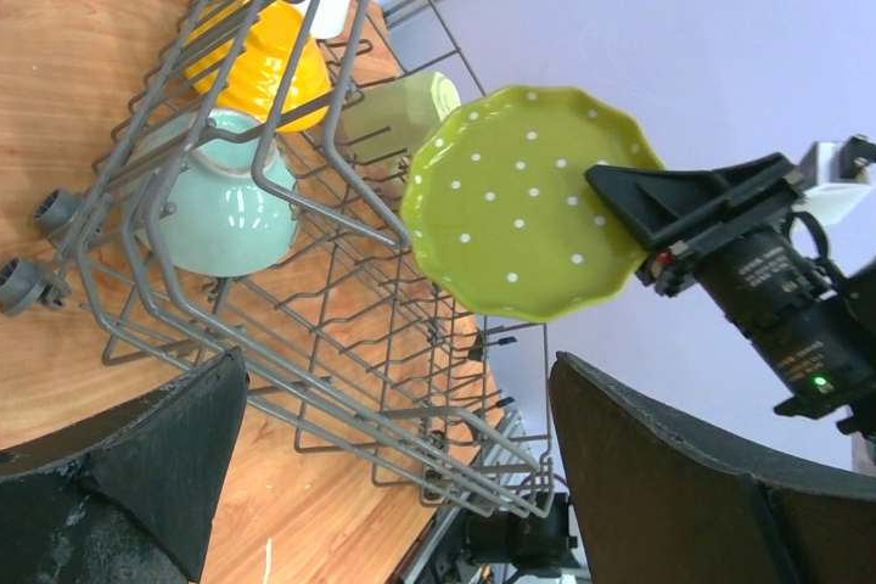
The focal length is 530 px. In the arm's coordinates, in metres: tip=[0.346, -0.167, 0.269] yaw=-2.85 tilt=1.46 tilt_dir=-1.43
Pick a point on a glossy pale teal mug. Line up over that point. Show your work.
Glossy pale teal mug: pixel (230, 225)
Going straight down, the gripper lands at: (5, 455)
Offset right in the image: about 0.039 m
Offset up in the image: about 0.131 m
Image right, in the arm's axes = (cos(yaw), sin(yaw)) = (cos(-2.85), sin(-2.85)) = (-0.958, -0.287)
Image up, in the arm's axes = (-sin(yaw), cos(yaw)) = (0.287, -0.958)
Move = offset right * image right + offset up * image up = 0.039 * (-0.958, -0.287) + 0.131 * (0.287, -0.958) = (0.000, -0.137) m
Target = tip + move = (0.346, -0.167) + (0.000, -0.137) = (0.346, -0.304) m
Distance to move = sqrt(0.000^2 + (-0.137)^2) = 0.137 m
Already lined up (within 0.02 m)? 0.137 >= 0.02, so no
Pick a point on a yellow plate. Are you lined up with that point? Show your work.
Yellow plate: pixel (527, 250)
Going straight down, the gripper lands at: (5, 455)
Offset right in the image: about 0.210 m
Offset up in the image: about 0.161 m
Image right, in the arm's axes = (cos(yaw), sin(yaw)) = (cos(-2.85), sin(-2.85)) = (-0.958, -0.287)
Image up, in the arm's axes = (-sin(yaw), cos(yaw)) = (0.287, -0.958)
Move = offset right * image right + offset up * image up = 0.210 * (-0.958, -0.287) + 0.161 * (0.287, -0.958) = (-0.155, -0.215) m
Target = tip + move = (0.346, -0.167) + (-0.155, -0.215) = (0.191, -0.382) m
Distance to move = sqrt((-0.155)^2 + (-0.215)^2) = 0.265 m
Lined up (within 0.02 m)? 0.265 >= 0.02, so no
